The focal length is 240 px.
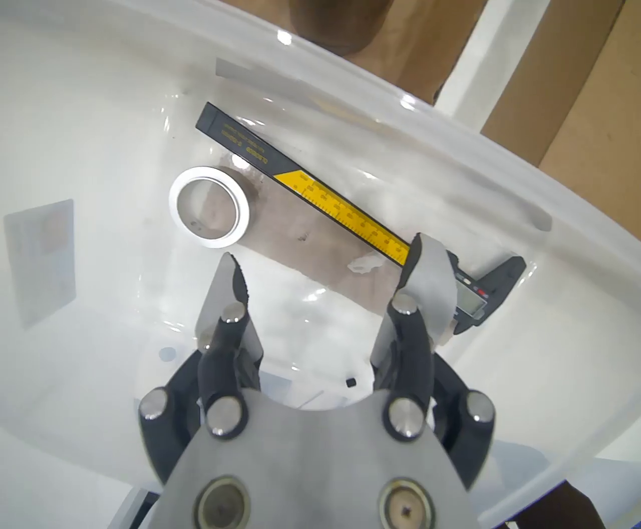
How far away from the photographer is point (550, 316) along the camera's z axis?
19.3cm

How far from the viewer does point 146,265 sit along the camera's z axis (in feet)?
0.559

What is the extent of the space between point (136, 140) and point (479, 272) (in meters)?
0.247

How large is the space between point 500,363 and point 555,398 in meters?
0.105

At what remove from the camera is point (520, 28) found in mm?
121

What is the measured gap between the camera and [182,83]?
5.07 inches

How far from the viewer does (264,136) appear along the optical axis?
0.139m

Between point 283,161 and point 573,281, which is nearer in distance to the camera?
point 283,161

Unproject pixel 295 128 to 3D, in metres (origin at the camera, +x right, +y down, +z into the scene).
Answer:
(-0.014, -0.073, 0.137)

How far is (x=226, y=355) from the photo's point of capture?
73mm

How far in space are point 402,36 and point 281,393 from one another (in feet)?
0.906

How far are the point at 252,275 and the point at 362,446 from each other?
13.8 centimetres

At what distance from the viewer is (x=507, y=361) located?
0.211 m

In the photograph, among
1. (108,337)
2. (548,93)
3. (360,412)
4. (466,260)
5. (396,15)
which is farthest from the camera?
(108,337)

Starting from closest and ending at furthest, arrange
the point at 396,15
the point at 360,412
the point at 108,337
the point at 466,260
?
the point at 360,412 < the point at 396,15 < the point at 466,260 < the point at 108,337

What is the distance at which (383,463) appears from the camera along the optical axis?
5.0 centimetres

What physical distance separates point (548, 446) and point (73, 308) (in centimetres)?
53.4

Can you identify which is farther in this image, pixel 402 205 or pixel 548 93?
pixel 402 205

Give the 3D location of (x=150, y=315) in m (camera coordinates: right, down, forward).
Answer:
(-0.134, 0.048, 0.186)

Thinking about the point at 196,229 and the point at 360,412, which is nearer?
the point at 360,412

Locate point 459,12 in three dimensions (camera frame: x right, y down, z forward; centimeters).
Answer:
(5.1, -8.8, 7.9)

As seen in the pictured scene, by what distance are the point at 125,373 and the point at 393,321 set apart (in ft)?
0.832

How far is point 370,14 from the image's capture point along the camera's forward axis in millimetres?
91
